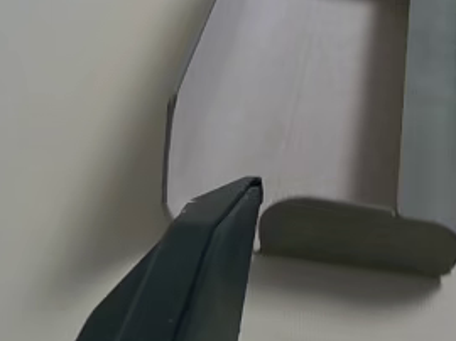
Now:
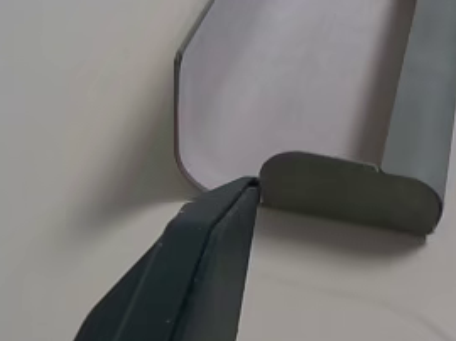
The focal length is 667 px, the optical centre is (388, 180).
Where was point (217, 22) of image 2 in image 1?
[203, 52]
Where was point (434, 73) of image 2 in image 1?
[439, 99]
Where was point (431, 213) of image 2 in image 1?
[449, 255]
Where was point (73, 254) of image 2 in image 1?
[48, 323]
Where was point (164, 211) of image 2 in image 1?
hidden
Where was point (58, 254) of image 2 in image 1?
[30, 324]
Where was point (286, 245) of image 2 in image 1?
[289, 296]
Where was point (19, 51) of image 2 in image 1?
out of view
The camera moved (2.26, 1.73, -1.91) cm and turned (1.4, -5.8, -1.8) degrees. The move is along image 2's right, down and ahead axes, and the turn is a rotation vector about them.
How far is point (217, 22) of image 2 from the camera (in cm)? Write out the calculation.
Match in image 1: (203, 52)
Lens distortion: small
Without the rotation = (203, 52) rotated by (-1.4, 5.8, 1.8) degrees = (278, 67)
Shift in x = 278 - 217 = 61 px
Pixels from centre = 278 - 388 = -110 px
Depth = (focal length * move right - pixels from centre * move ahead) / shift = (667 * 2.26 - (-110) * (-1.91)) / 61 = (1507.42 - 210.1) / 61 = 1297.32 / 61 = 21.3 cm
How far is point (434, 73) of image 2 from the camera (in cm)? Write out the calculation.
Match in image 1: (439, 99)
Lens distortion: small
Without the rotation = (439, 99) rotated by (-1.4, 5.8, 1.8) degrees = (510, 117)
Shift in x = 510 - 434 = 76 px
Pixels from centre = 510 - 388 = 122 px
Depth = (focal length * move right - pixels from centre * move ahead) / shift = (667 * 2.26 - 122 * (-1.91)) / 76 = (1507.42 - (-233.02)) / 76 = 1740.44 / 76 = 22.9 cm
